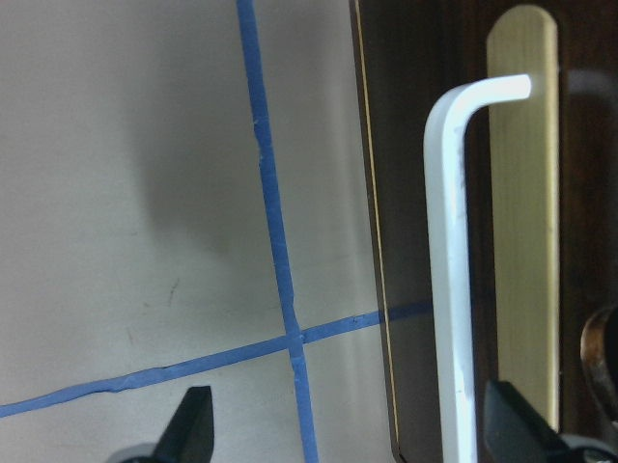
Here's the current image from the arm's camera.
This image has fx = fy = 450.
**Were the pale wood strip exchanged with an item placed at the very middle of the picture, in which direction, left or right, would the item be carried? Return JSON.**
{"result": "right"}

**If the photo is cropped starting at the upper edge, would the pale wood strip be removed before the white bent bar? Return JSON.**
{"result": "yes"}

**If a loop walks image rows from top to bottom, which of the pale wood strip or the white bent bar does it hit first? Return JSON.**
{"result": "the pale wood strip"}

